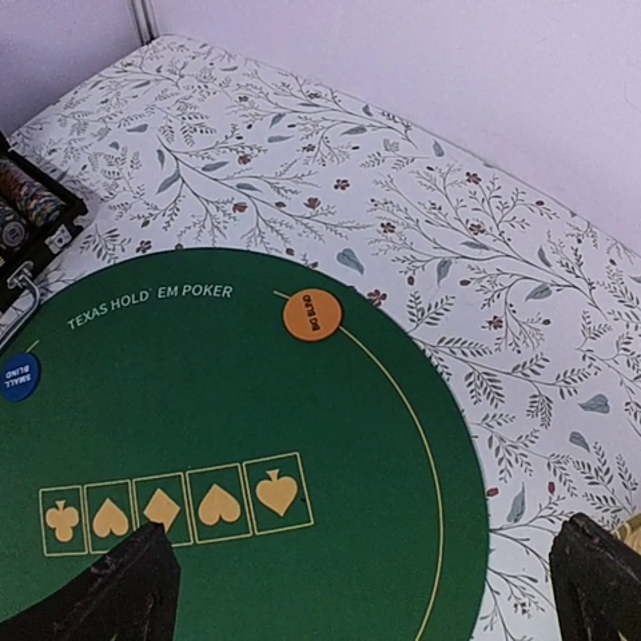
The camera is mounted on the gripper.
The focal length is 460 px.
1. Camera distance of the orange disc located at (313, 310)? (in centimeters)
It's about 38.2 centimeters away.
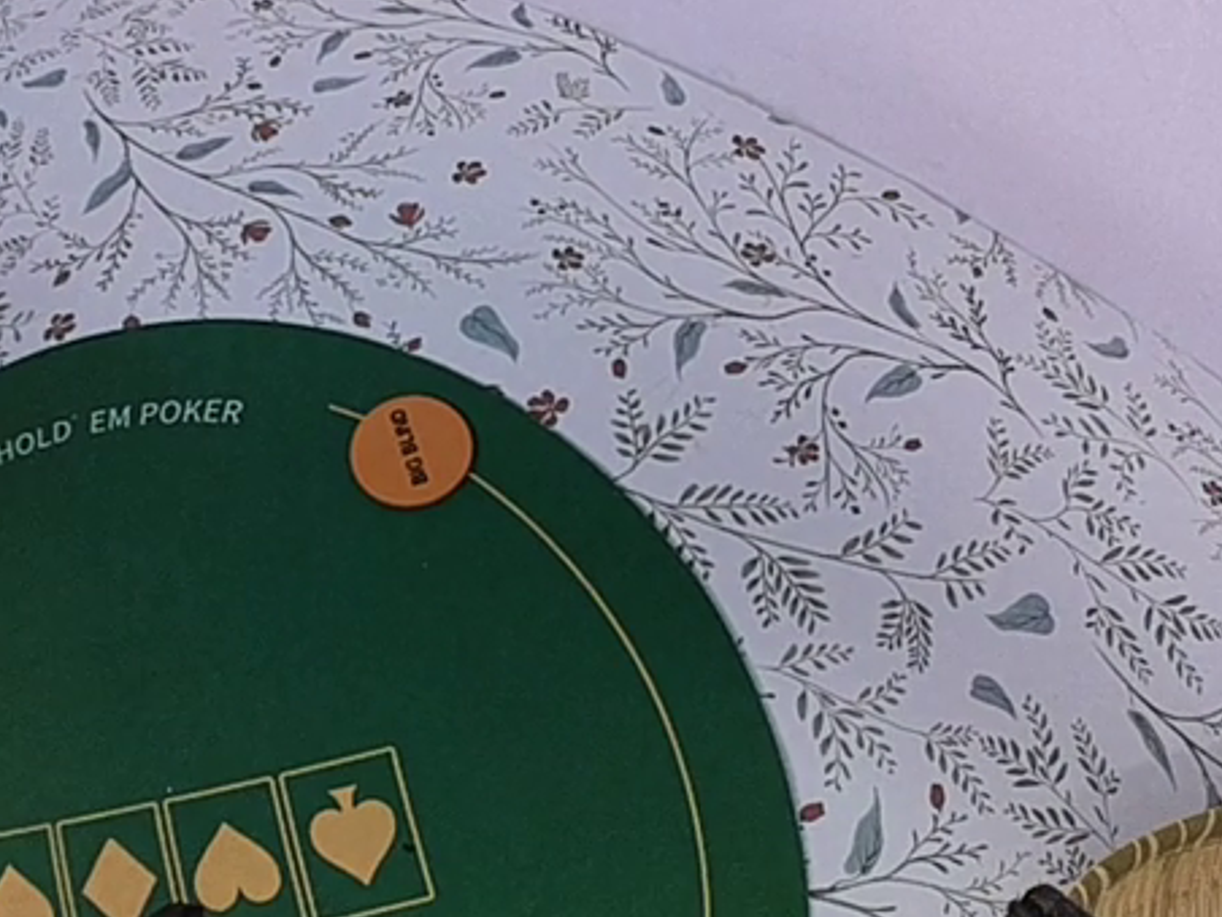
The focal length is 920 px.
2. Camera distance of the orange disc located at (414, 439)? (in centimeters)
It's about 35.9 centimeters away.
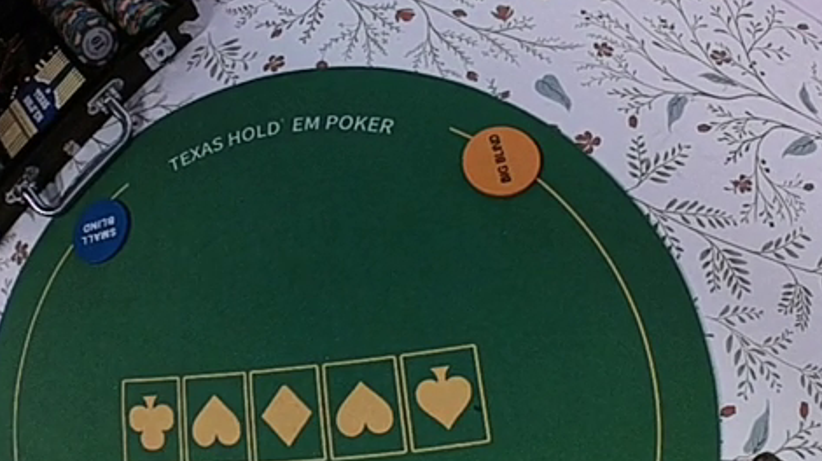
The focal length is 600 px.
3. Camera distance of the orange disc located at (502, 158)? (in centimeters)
It's about 37.2 centimeters away.
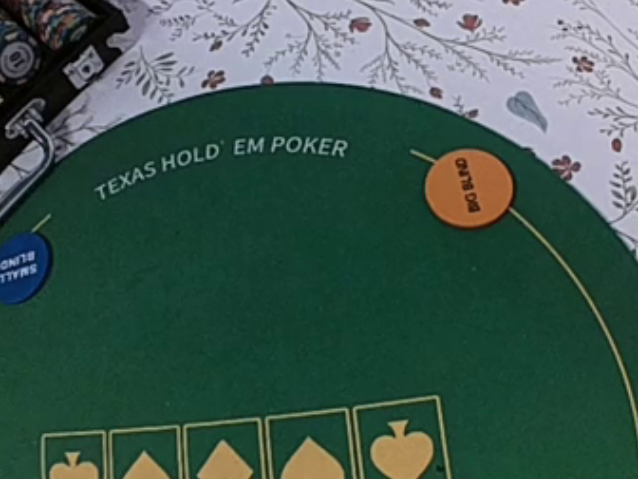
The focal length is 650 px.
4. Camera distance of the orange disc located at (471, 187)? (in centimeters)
It's about 35.6 centimeters away.
